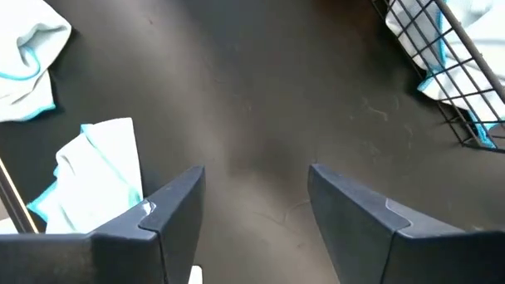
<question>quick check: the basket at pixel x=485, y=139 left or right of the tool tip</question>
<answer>Right, no doubt.</answer>
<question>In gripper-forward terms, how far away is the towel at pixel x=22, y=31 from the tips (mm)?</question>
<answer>The towel at pixel x=22, y=31: 261 mm.</answer>
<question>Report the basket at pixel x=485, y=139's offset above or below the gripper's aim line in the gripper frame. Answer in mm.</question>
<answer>You'd move 55 mm down.</answer>
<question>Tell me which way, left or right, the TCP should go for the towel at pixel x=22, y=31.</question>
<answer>Left, no doubt.</answer>
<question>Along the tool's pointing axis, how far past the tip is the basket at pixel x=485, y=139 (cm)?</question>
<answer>18.0 cm.</answer>
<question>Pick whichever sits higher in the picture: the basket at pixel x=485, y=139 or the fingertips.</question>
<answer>In the picture, the basket at pixel x=485, y=139 appears higher than the fingertips.</answer>
